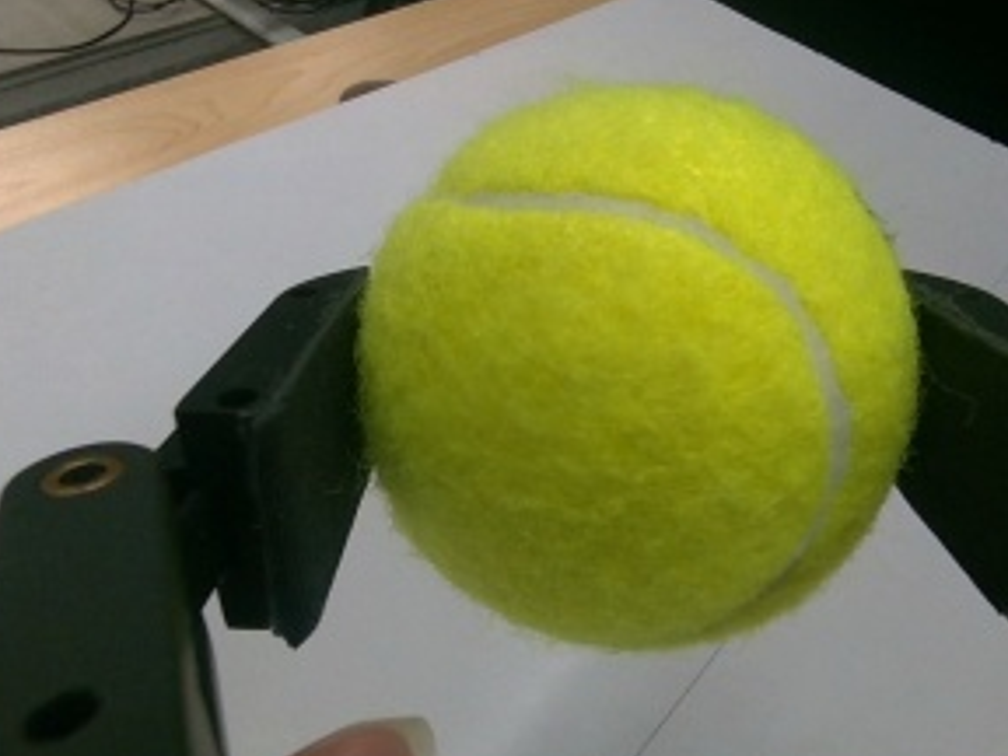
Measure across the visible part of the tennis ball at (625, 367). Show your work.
Physical size ≈ 6.6 cm
Endpoints: (362, 367), (915, 367)
Size in the image = 915 − 362 = 553 px
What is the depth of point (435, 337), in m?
0.084
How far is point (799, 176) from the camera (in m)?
0.085
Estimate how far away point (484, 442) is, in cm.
8.3
